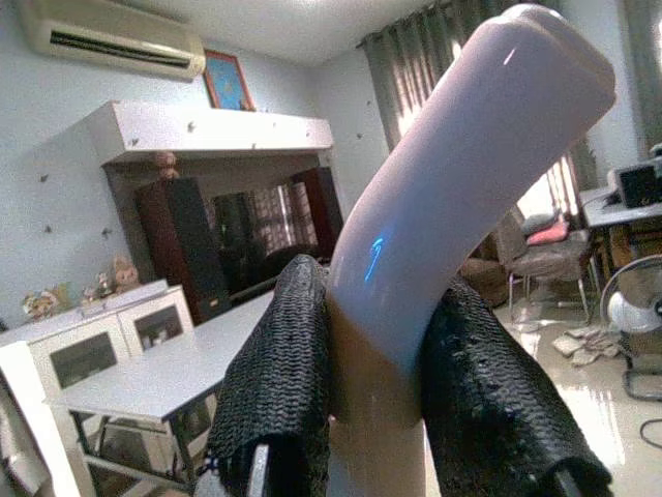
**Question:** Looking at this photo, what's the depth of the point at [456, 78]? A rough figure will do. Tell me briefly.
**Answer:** Approximately 7 centimeters.

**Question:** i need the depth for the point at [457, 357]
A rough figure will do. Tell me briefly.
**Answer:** It's 6 centimeters away.

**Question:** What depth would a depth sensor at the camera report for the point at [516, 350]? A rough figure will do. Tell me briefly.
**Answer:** About 7 centimeters from the camera.

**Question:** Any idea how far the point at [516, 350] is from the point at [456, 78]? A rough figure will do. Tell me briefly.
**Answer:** 5 centimeters or so.

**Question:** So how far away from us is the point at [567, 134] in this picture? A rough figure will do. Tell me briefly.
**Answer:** I'd say 7 centimeters.

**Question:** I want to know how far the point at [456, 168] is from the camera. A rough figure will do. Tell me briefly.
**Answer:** It's about 7 centimeters away.

